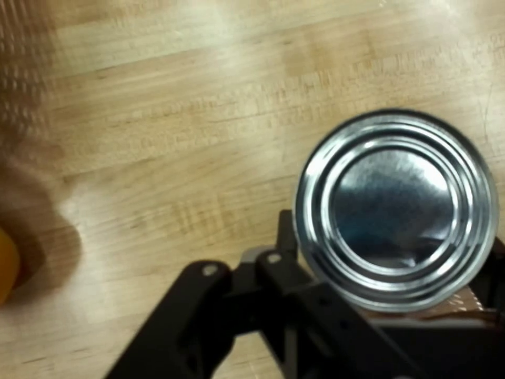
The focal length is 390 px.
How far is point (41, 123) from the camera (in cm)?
21.3
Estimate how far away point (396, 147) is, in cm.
12.2
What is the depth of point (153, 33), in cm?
21.3
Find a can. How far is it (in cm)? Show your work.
Position in the image: (396, 208)
Opposite edges: (315, 148), (477, 271)
Size in the image = sqrt((477 - 315)**2 + (271 - 148)**2) = 203 px
Physical size ~ 6.4 cm
Depth = focal length * physical size / size in the image = 390 * 6.4 / 203 = 12.3 cm
